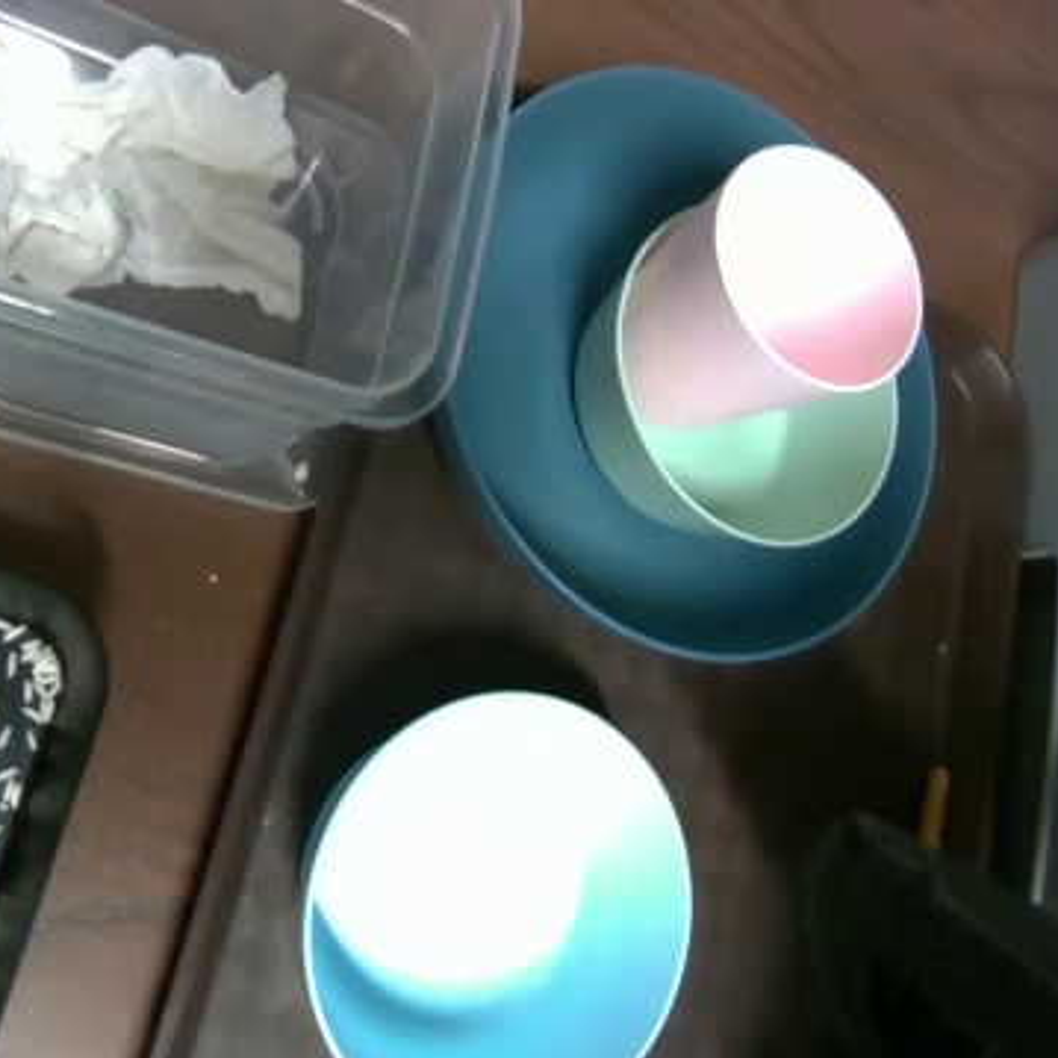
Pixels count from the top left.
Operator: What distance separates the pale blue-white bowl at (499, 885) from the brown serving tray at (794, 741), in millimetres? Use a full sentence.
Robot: The actual distance between the pale blue-white bowl at (499, 885) and the brown serving tray at (794, 741) is close to 137 mm.
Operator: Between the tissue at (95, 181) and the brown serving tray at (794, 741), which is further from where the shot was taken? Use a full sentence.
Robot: Between the tissue at (95, 181) and the brown serving tray at (794, 741), the one that lies farther from the camera is the brown serving tray.
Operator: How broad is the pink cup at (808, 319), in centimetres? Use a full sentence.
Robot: The real width of the pink cup at (808, 319) is roughly 9 cm.
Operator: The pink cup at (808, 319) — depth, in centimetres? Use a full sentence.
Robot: The pink cup at (808, 319) has a depth from the camera of 31 cm.
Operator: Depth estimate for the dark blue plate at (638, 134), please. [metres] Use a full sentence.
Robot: In camera coordinates, the dark blue plate at (638, 134) has a depth of 0.34 m.
